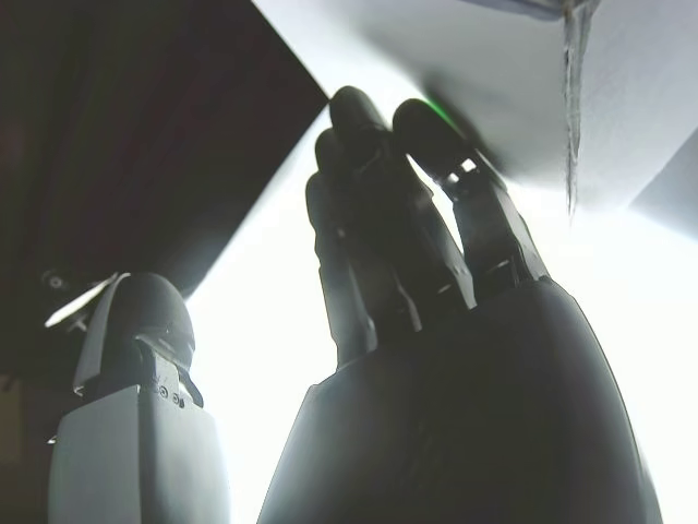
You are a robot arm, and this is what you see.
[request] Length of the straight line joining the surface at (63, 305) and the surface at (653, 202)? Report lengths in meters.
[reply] 0.493 meters
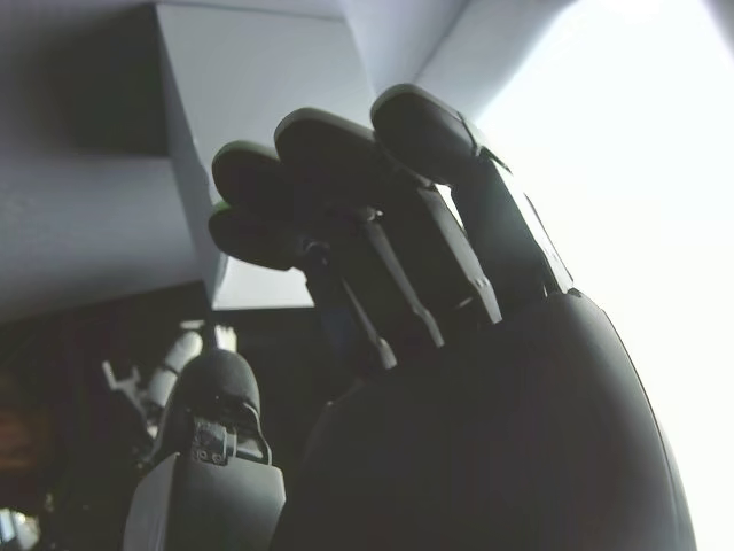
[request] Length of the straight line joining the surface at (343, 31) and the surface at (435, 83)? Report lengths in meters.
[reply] 0.122 meters
